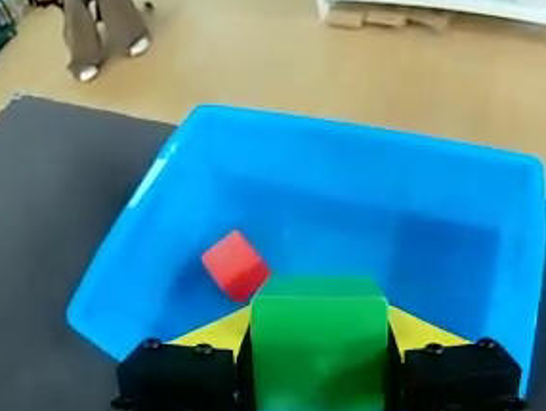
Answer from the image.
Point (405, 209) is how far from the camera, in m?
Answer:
0.256 metres.
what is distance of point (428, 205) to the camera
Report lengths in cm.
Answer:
24.4 centimetres.
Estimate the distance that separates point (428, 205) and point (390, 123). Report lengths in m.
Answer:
1.087 metres.
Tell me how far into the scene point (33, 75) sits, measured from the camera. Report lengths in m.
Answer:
2.206 metres.
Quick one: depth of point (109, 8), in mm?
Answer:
1770 millimetres.
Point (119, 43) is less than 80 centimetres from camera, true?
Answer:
Nope.
